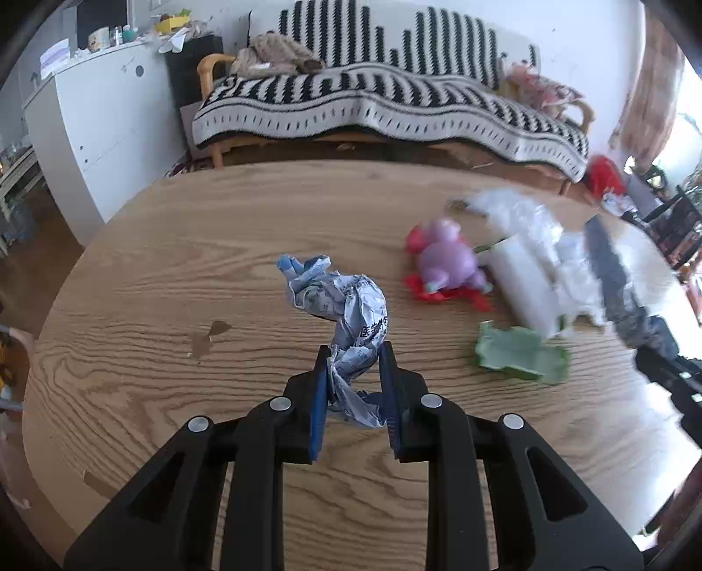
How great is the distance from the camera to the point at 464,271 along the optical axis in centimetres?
20.0

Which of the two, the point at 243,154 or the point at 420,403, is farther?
the point at 243,154

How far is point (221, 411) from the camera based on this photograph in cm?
15.3

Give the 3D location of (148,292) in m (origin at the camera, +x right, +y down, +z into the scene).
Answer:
(-0.201, 0.008, 0.211)

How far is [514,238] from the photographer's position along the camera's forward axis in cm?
20.8

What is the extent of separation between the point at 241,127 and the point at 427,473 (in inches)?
40.29

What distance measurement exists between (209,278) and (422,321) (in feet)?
0.625

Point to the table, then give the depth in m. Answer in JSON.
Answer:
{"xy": [175, 264], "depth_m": 0.235}

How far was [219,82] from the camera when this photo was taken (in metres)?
0.758

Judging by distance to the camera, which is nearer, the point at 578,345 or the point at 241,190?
the point at 578,345

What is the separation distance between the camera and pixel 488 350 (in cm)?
17.0

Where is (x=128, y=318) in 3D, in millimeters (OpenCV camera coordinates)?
(-215, 33, 192)

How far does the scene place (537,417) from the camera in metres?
0.150

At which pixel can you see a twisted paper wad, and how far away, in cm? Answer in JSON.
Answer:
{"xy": [346, 316], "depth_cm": 11.6}

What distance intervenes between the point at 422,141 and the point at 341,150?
63.0 centimetres

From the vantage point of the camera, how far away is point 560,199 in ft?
1.173

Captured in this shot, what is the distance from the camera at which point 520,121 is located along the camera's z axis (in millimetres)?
722

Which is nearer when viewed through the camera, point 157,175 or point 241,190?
point 241,190

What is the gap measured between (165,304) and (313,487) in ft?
0.645
